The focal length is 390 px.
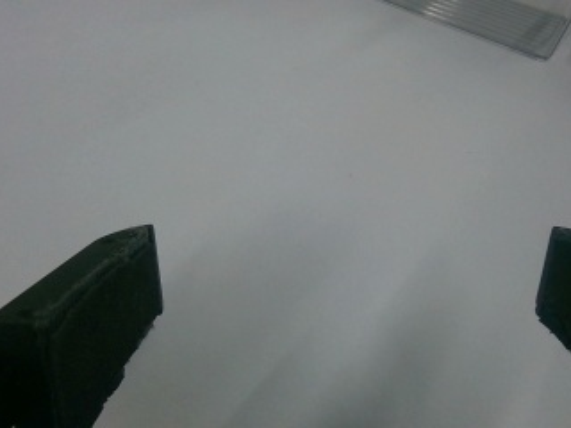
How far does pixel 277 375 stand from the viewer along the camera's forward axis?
14.2cm

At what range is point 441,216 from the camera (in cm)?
18.9

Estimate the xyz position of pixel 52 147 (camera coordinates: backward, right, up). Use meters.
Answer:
(-0.216, -0.124, 0.036)

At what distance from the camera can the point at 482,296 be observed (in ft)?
0.528

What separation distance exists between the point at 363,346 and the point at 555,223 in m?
0.123

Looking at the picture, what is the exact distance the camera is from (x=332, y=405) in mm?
135

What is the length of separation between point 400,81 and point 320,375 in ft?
0.675

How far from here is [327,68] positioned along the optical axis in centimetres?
27.1

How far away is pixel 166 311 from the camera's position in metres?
0.157

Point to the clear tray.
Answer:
[507, 20]

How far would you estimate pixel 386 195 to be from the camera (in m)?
0.197

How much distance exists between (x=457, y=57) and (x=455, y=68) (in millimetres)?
16

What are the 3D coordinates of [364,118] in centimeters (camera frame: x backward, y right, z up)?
(-23.6, 4.9, 5.9)

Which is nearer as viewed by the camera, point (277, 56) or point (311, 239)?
point (311, 239)

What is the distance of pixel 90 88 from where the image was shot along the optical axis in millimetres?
251

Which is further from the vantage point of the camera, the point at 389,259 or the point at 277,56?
the point at 277,56

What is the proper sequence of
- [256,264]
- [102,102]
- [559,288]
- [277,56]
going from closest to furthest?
[559,288]
[256,264]
[102,102]
[277,56]

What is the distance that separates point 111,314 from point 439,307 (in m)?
0.132
